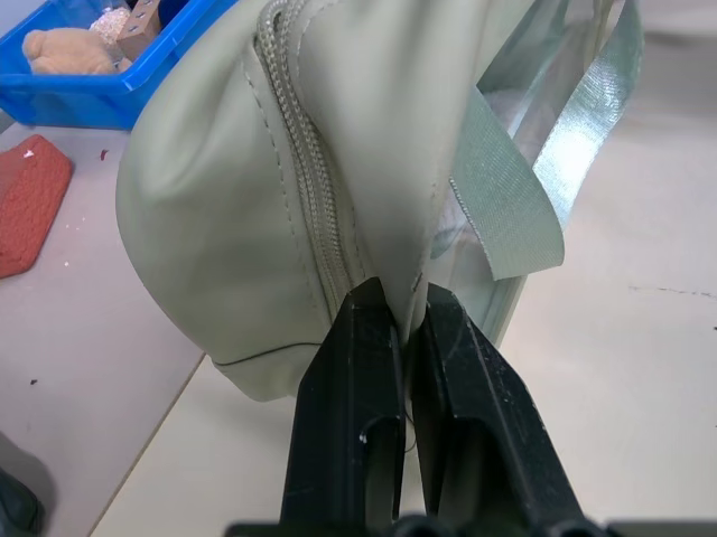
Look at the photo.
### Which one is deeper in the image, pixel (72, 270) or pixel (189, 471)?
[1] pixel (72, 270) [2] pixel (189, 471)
[1]

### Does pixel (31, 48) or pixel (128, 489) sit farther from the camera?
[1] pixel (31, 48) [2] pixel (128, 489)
[1]

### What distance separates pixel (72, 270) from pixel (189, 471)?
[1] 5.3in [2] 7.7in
[2]

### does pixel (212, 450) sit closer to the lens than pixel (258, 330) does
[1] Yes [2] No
[2]

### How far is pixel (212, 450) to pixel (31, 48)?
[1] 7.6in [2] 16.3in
[2]

